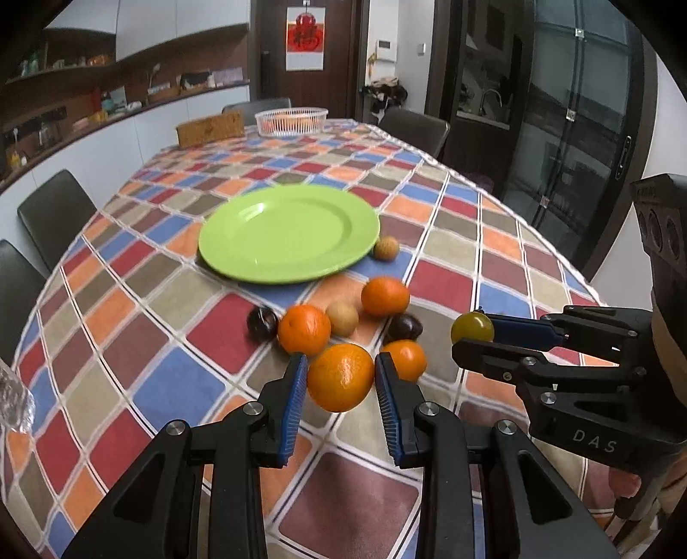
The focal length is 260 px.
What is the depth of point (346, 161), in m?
0.54
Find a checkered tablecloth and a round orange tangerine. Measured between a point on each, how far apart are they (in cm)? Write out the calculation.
Checkered tablecloth: at (180, 379), depth ~ 17.7 cm
Round orange tangerine: at (340, 376), depth ~ 11.3 cm
Difference across the image ~ 13.2 cm
Depth difference = 17.7 - 11.3 = 6.4 cm
Total distance = sqrt(difference across the image**2 + depth difference**2) = sqrt(13.2**2 + 6.4**2) = 14.7 cm
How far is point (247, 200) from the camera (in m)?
0.35
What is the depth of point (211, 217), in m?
0.31
